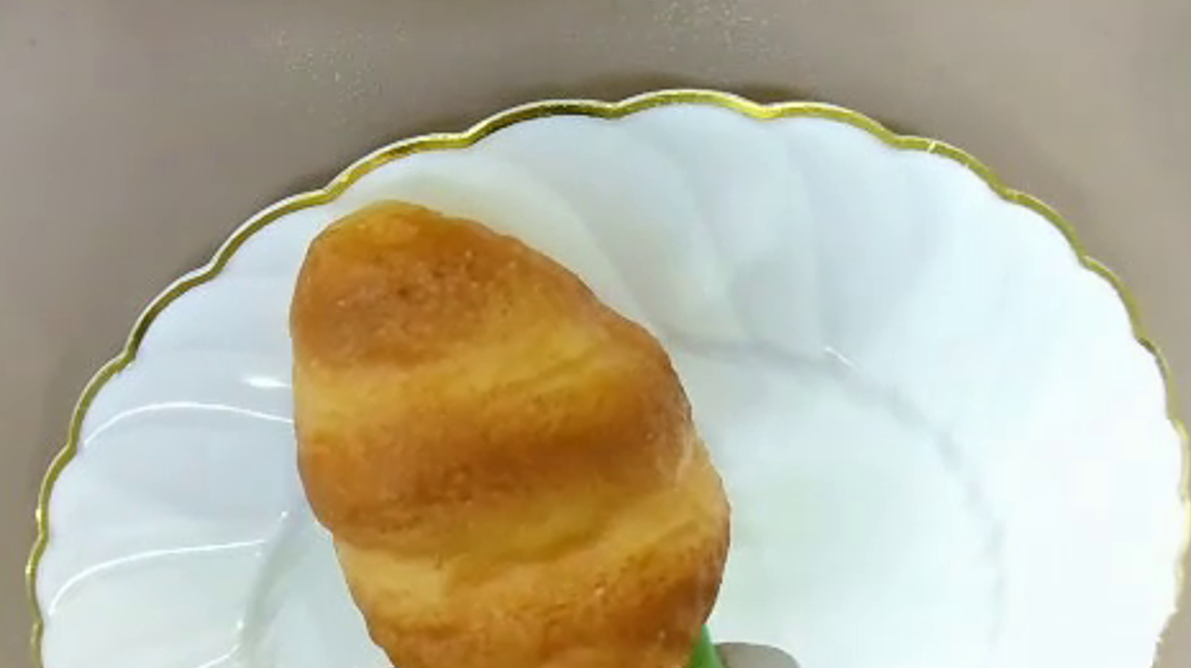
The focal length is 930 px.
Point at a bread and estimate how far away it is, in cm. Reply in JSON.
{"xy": [513, 515], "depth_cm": 10.4}
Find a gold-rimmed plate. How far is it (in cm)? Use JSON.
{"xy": [936, 413], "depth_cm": 13.9}
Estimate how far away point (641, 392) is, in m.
0.108
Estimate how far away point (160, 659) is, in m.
0.160
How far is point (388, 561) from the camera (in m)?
0.105
